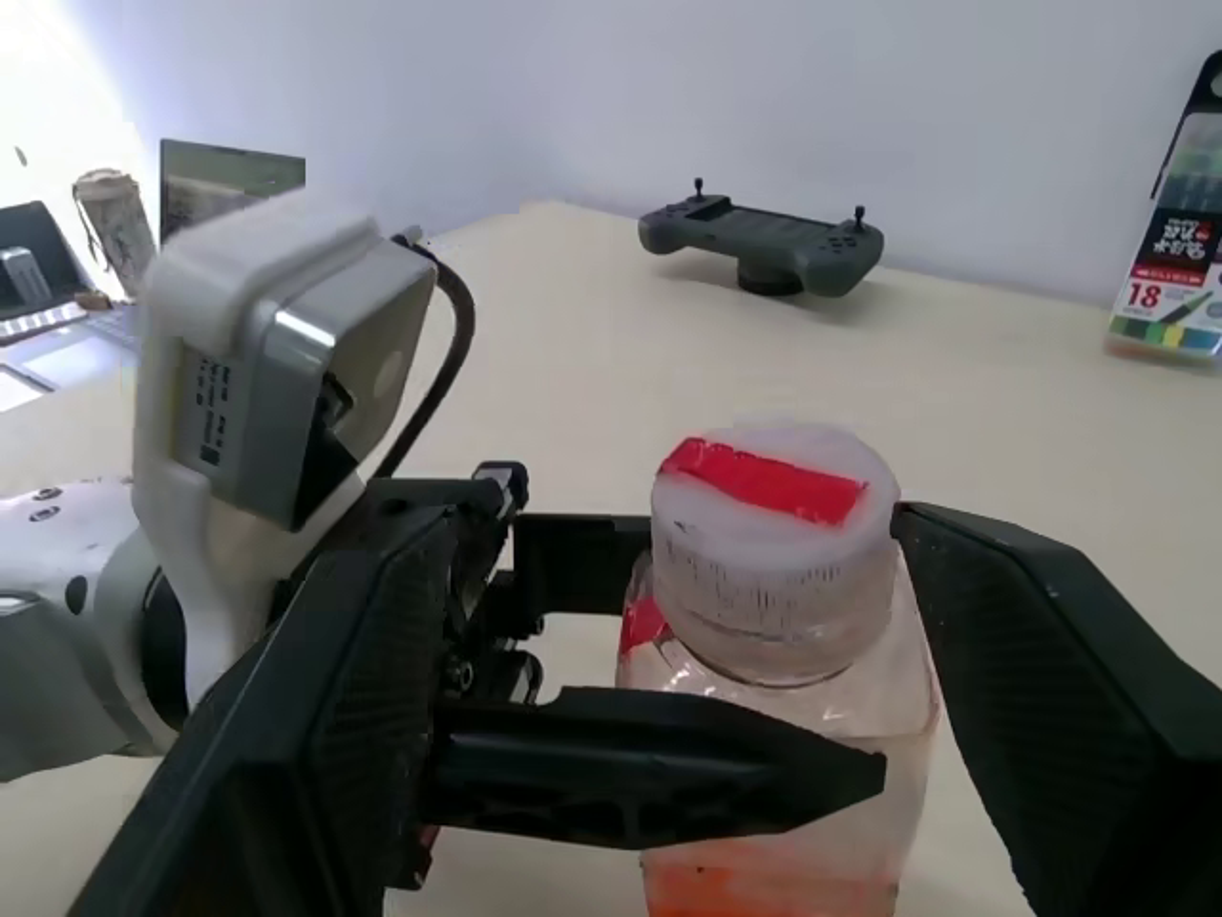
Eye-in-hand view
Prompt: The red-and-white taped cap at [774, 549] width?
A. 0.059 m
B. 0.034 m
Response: B. 0.034 m

